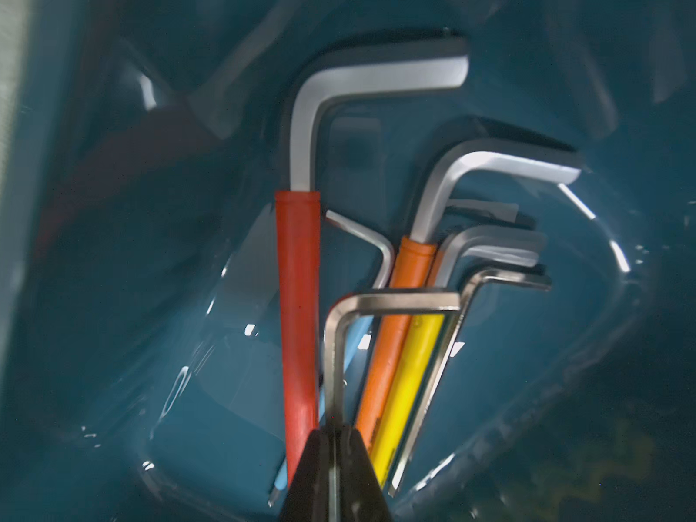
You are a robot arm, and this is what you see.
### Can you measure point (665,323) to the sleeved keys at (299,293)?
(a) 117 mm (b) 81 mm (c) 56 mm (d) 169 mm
(a)

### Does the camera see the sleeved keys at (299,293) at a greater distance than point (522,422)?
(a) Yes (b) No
(b)

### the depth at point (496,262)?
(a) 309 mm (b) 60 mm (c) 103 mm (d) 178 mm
(c)

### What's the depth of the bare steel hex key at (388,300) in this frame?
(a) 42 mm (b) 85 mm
(b)

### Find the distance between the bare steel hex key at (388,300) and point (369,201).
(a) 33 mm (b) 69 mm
(a)

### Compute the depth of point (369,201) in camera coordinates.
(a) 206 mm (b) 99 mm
(b)

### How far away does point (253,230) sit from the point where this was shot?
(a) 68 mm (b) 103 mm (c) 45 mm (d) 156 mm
(b)

